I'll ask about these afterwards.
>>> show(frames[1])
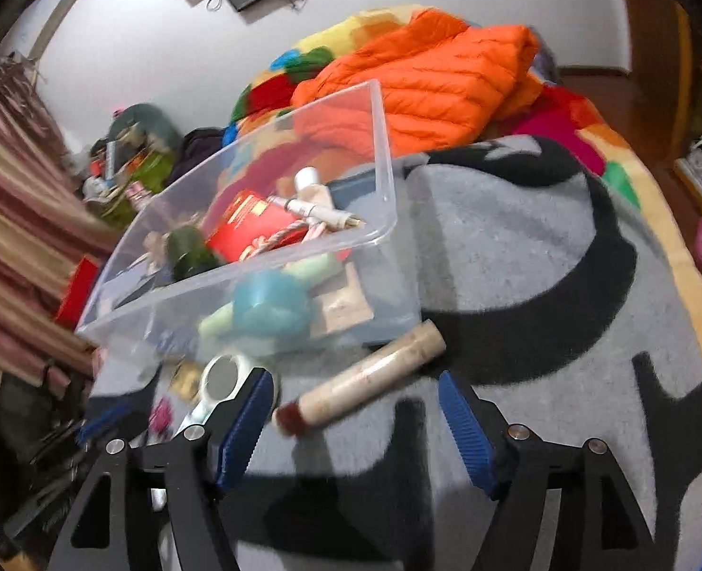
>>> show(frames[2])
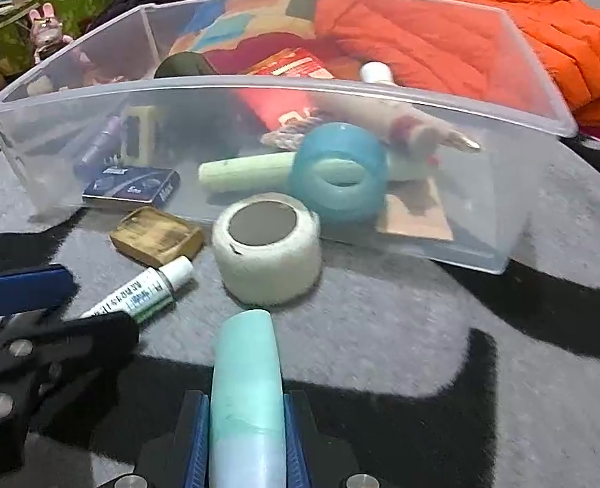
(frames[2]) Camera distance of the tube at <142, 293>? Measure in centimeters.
14.7 cm
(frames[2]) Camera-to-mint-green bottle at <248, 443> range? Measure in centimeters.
9.8 cm
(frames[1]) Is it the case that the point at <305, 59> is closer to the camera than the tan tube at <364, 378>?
no
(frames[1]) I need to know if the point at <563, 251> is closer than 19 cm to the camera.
yes
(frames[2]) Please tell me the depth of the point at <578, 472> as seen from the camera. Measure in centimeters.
10.2 cm
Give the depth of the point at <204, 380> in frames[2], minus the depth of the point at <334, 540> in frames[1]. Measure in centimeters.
4.6 cm
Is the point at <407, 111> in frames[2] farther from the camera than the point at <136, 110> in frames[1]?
no
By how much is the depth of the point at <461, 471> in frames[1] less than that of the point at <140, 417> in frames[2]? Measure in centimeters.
3.2 cm
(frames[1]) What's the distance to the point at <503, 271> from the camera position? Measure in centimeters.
13.2 cm
